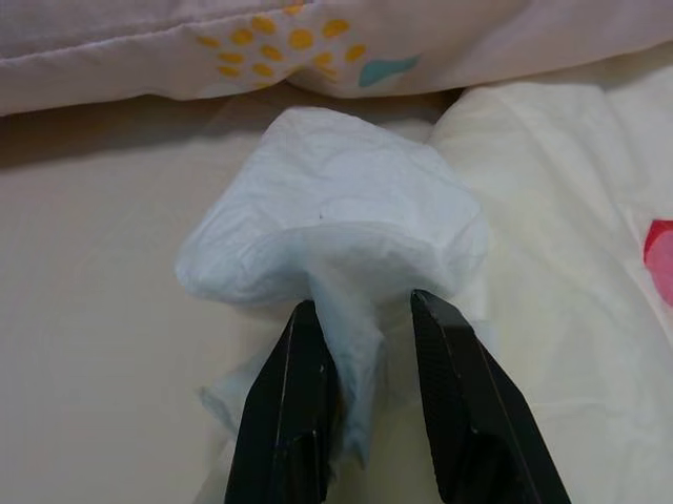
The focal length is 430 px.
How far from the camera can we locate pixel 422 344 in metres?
0.087

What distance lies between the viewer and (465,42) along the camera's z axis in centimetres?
15.2

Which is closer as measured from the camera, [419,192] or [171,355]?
[419,192]

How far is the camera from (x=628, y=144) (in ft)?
0.558

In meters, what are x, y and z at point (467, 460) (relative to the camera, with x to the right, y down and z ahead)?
(0.021, 0.034, 0.068)

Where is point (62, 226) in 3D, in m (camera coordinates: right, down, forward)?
(-0.123, -0.010, 0.185)

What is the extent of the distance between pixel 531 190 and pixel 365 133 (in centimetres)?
6.3

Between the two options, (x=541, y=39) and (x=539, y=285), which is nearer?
(x=539, y=285)

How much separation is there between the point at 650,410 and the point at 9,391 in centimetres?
21.7

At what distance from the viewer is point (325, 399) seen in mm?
71

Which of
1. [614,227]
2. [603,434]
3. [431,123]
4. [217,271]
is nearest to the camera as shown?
[217,271]

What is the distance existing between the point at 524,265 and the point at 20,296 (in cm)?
19.5

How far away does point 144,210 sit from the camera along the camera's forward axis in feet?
0.622

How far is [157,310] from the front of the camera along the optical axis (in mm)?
171

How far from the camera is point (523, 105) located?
0.552 ft

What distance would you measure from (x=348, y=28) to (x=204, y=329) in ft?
0.407

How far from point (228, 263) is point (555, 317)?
97mm

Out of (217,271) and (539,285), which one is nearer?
(217,271)

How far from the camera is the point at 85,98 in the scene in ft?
0.516

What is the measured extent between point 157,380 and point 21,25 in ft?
0.413

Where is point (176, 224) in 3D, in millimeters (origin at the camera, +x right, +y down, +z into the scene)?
(-72, -11, 187)

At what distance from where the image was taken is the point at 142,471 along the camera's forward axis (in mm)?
146

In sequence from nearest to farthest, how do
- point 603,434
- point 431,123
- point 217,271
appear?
point 217,271 → point 603,434 → point 431,123
